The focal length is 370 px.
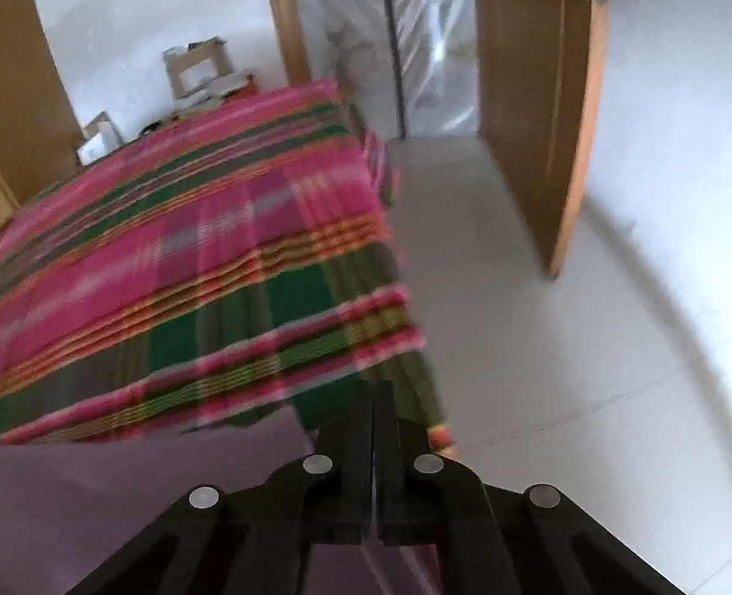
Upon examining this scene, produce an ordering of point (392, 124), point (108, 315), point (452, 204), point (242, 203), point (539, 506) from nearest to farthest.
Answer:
point (539, 506), point (108, 315), point (242, 203), point (452, 204), point (392, 124)

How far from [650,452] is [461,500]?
909mm

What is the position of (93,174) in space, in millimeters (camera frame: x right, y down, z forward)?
(-446, -199, 453)

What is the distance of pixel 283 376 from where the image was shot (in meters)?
0.158

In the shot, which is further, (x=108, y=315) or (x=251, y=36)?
(x=251, y=36)

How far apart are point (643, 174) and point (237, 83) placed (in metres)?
1.313

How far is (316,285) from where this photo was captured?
0.621 feet

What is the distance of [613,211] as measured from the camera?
104.8 cm

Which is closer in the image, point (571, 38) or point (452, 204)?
point (571, 38)

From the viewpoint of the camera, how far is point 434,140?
1648mm

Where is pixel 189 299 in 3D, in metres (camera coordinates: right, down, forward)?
(-0.106, 0.001, 0.203)

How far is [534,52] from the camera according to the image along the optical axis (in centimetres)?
81.7

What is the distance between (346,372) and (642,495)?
2.807 ft

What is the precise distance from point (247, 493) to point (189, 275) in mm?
180

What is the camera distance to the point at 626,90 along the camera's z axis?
0.760 meters

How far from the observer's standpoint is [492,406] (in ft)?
2.649

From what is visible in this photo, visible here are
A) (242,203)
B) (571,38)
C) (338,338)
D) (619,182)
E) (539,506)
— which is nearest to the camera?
(539,506)

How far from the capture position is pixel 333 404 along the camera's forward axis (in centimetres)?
14.5

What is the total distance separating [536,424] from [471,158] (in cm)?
116.4

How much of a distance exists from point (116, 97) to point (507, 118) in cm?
159.6

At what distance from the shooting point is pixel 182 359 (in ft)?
0.573

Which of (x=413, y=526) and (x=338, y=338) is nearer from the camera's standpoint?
(x=413, y=526)

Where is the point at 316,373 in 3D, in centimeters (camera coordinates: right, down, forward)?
(-2.1, 3.3, 15.6)
